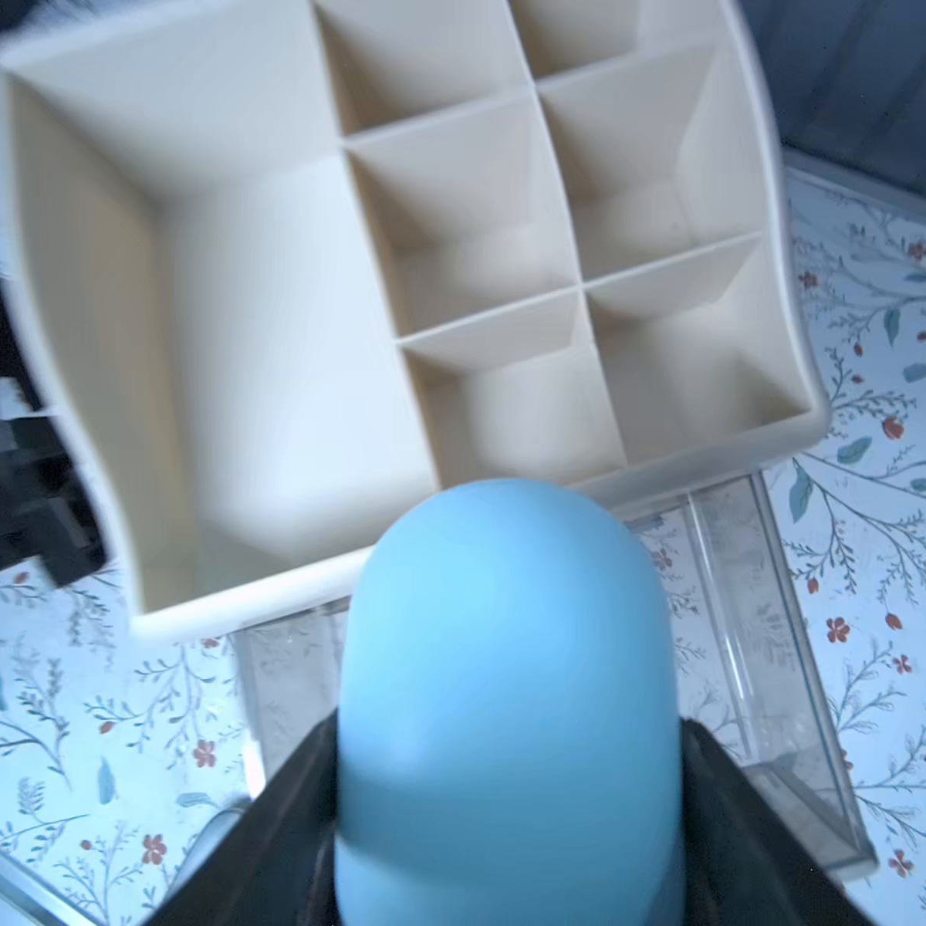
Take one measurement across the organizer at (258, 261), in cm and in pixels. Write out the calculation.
True span ≈ 24.8 cm
Edge pixels: (28, 357), (780, 172)
Span in pixels = √((780 - 28)² + (357 - 172)²) = 774 px
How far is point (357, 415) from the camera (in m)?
0.196
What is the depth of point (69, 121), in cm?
18.1
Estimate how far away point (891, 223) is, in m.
0.430
